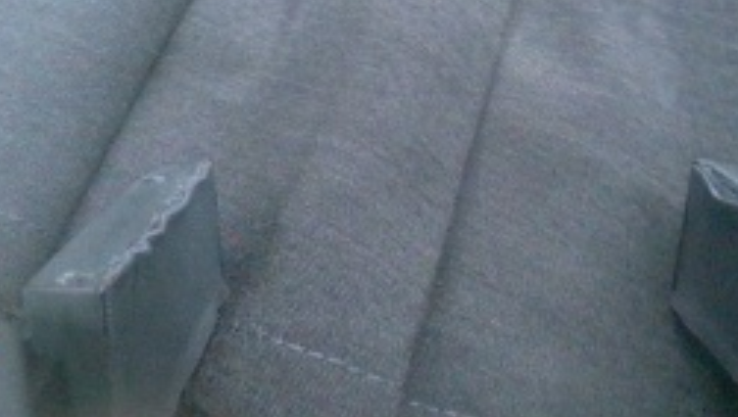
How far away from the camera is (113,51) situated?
123mm

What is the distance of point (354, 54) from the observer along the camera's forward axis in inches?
4.79

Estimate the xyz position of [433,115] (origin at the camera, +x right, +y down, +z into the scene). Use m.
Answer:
(0.012, -0.017, 0.118)

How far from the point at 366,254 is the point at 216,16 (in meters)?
0.068

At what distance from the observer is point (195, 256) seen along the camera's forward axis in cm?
8.6

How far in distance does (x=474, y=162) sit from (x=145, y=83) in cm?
6.7

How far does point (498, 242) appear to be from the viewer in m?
0.107

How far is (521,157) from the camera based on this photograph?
0.385 feet

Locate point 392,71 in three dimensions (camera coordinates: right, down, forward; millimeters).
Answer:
(5, -26, 120)

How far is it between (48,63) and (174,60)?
2.3 cm

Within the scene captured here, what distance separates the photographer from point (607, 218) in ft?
0.358

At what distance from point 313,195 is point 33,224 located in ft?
0.149

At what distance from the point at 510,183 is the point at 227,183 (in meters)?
0.050

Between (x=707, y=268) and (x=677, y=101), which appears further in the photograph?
(x=677, y=101)

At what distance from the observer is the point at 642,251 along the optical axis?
0.347ft

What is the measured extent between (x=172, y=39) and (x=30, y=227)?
0.050 m

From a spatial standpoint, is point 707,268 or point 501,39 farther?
point 501,39

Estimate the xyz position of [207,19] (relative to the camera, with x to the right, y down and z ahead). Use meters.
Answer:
(-0.035, -0.041, 0.136)

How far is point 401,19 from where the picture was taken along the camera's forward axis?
0.127 metres

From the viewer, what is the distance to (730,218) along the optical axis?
0.270 ft
